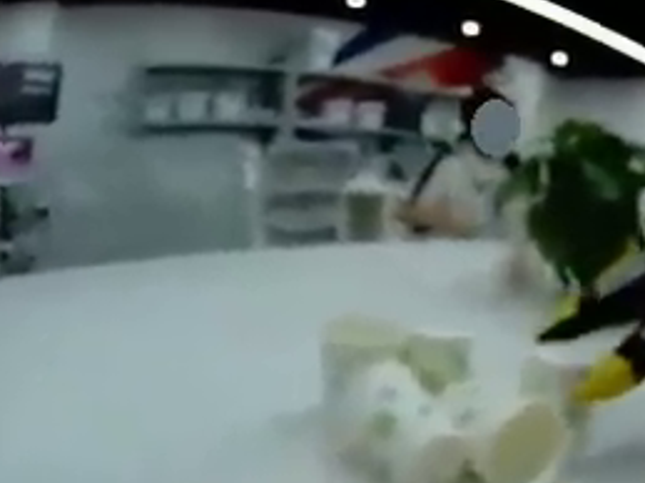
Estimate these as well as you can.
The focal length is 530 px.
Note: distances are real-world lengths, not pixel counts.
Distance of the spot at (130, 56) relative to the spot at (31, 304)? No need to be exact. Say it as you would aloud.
four thousand five hundred eight millimetres
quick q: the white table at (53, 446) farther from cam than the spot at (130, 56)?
no
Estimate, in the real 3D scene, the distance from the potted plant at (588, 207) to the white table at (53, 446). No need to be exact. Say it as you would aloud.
six hundred ninety-six millimetres
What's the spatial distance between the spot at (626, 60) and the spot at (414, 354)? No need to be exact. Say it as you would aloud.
six thousand two hundred ninety-four millimetres
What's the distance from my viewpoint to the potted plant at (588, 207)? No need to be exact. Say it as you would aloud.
six hundred seventy-two millimetres
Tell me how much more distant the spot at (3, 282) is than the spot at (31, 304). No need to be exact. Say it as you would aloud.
one hundred fifty millimetres
